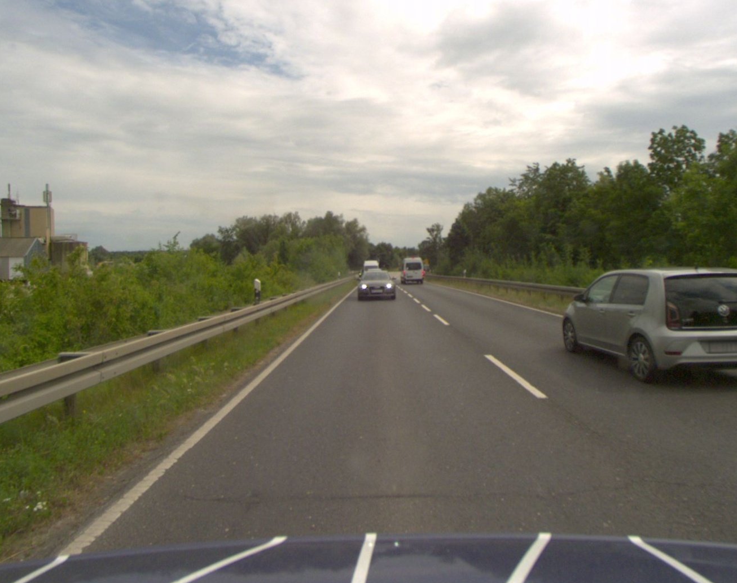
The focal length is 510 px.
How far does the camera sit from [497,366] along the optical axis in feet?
27.8

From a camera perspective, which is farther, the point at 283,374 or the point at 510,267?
the point at 510,267

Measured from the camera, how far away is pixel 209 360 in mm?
8516

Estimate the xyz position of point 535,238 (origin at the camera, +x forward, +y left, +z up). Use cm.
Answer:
(4401, -1442, 456)

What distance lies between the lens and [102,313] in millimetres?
8861

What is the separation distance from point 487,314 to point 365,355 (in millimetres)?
8309

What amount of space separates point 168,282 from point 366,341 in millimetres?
8070

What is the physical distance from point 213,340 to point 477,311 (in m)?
12.0

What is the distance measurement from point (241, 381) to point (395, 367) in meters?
2.49

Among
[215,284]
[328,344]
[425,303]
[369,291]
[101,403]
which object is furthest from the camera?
[369,291]

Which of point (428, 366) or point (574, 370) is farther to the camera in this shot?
point (428, 366)

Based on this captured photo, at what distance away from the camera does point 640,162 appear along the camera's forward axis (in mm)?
33977

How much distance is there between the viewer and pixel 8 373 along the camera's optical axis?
717 centimetres

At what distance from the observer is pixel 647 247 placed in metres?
29.6

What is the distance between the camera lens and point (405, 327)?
45.9 ft

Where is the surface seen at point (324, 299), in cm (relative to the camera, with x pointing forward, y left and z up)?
(2358, 197, -37)

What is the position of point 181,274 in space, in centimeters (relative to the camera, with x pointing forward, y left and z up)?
(1537, 556, 51)

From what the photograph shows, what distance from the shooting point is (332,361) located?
938 centimetres

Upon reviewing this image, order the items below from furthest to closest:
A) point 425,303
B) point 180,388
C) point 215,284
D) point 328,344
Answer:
point 425,303
point 215,284
point 328,344
point 180,388

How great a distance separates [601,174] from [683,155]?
8.45 meters

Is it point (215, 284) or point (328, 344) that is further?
point (215, 284)

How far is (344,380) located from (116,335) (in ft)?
14.5

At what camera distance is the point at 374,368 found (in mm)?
8749
